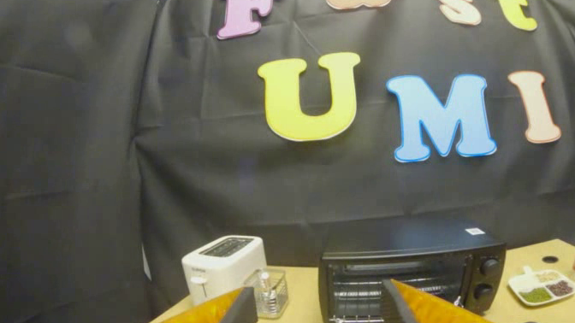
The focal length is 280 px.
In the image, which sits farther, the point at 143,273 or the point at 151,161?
the point at 151,161

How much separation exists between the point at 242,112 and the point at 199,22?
0.583m

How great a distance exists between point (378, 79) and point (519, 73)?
2.000 ft

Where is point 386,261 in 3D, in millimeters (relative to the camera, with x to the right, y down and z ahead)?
(170, 199, 427)

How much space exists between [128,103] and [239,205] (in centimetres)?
60.6

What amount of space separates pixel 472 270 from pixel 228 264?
0.484 metres

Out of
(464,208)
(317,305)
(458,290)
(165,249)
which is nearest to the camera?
(458,290)

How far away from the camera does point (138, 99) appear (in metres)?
0.962

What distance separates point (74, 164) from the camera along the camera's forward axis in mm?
642

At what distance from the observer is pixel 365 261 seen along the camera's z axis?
0.438 meters

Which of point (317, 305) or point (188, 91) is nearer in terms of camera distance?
point (317, 305)

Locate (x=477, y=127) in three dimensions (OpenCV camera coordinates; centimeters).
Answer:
(64.0, -13.2, 75.7)

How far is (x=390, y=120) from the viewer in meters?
0.829

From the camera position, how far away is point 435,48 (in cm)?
82.3

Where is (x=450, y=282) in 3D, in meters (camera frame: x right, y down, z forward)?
(0.345, 0.299, 0.458)

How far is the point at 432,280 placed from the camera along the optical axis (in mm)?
535

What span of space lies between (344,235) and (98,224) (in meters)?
0.729

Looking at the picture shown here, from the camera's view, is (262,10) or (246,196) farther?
(262,10)

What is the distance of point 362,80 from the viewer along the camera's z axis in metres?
0.867

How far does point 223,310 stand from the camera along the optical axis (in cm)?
11.5

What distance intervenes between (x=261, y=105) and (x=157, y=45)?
620 mm

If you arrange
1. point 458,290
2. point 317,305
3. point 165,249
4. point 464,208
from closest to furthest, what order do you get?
point 458,290 < point 317,305 < point 464,208 < point 165,249

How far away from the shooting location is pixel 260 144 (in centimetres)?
90.1
